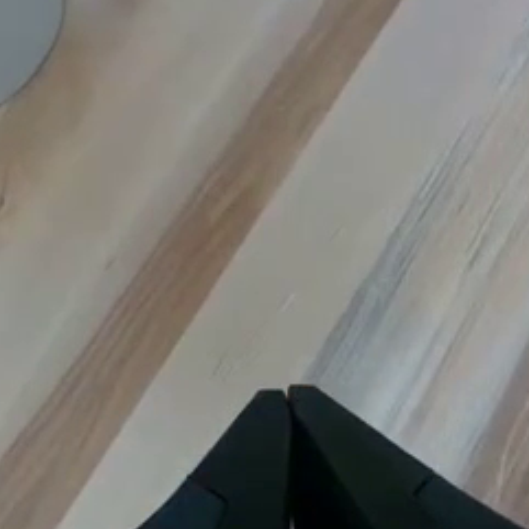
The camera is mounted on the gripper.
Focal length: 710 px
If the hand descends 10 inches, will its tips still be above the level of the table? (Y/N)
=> N.
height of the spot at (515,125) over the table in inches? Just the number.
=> 0.0
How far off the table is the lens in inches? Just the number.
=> 8.6
